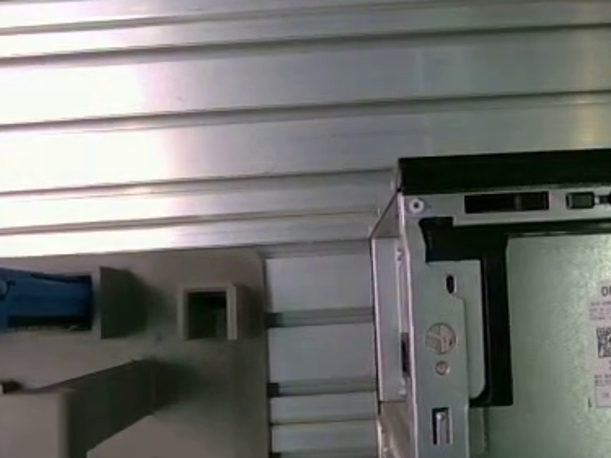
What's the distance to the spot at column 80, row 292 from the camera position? 321 millimeters
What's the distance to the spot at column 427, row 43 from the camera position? 382 millimeters
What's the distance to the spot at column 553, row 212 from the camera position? 201 millimeters
